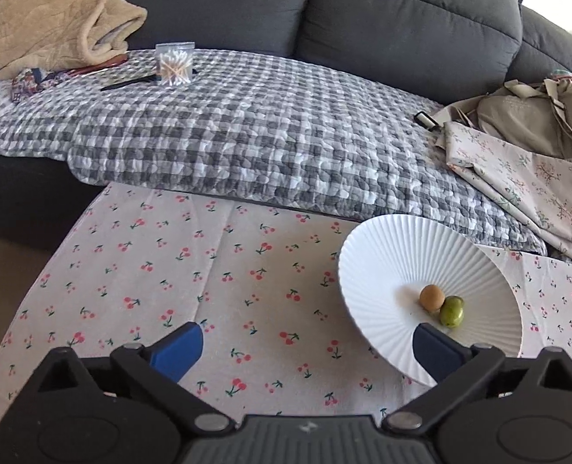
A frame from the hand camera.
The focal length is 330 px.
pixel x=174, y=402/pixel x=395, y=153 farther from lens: Pixel x=395, y=153
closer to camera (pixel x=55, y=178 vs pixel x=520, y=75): Pixel x=55, y=178
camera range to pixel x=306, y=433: 5.3 centimetres
